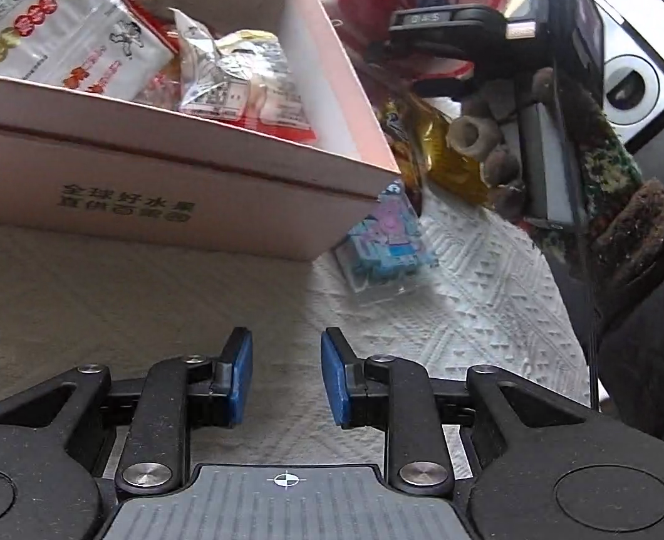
Q1. How much more remote from the camera is the point at <478, 334> than the point at <212, 322>?
A1. 10.9 centimetres

Q2. Estimate the extra distance from the camera to the point at <466, 347> compared with the point at <229, 290>.
A2. 8.2 centimetres

Q3. Estimate the camera's range to the point at <359, 130>.
A3. 20.0 centimetres

Q4. how far away is the point at <54, 350> from the camera in this shot
A4. 13.1 centimetres

Q5. Estimate depth: the point at <468, 240>.
A5. 33.3 centimetres

